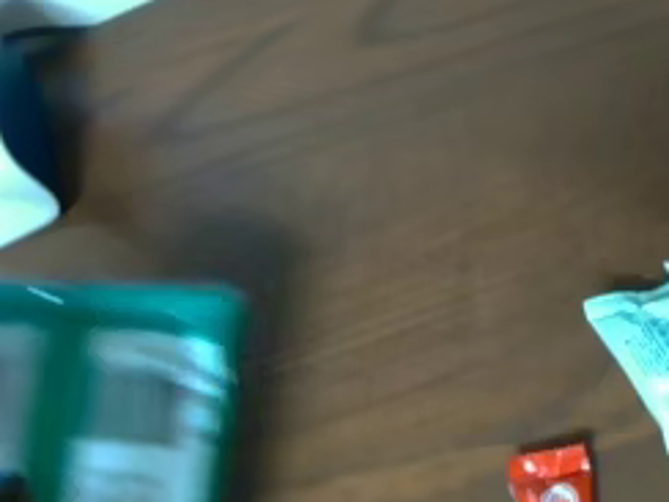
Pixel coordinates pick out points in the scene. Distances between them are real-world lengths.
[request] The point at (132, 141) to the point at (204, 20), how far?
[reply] Approx. 8.7 cm.
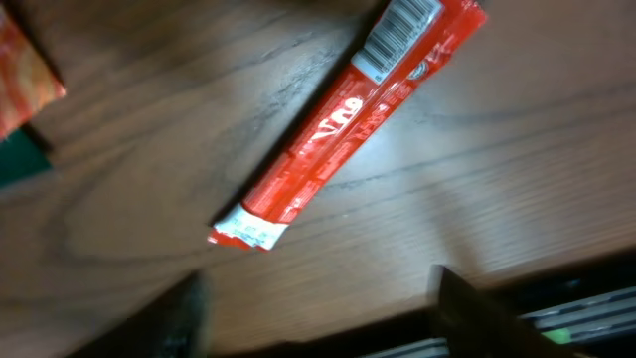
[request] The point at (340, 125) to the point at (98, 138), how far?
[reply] Approx. 10.7 cm.
